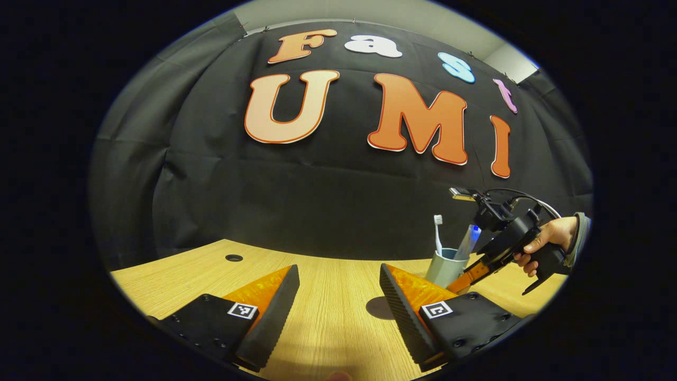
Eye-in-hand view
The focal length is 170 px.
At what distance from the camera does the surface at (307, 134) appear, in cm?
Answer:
45
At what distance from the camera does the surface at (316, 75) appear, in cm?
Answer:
43
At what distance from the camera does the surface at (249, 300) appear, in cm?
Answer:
7
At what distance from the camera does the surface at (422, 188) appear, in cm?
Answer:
50
